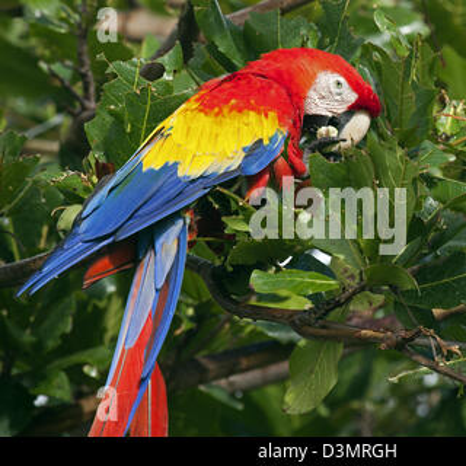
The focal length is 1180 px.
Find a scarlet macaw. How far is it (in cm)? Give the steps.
Position in the image: (185, 176)
Edge pixels: (89, 433), (305, 48)
Apparent size = √((305 − 89)² + (433 − 48)²) = 441 px
Physical size ≈ 50.9 cm
Distance from the camera = focal length × physical size / apparent size = 1180 × 50.9 / 441 = 136.2 cm
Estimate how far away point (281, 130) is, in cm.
141.5
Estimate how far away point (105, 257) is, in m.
1.341
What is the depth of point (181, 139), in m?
1.380
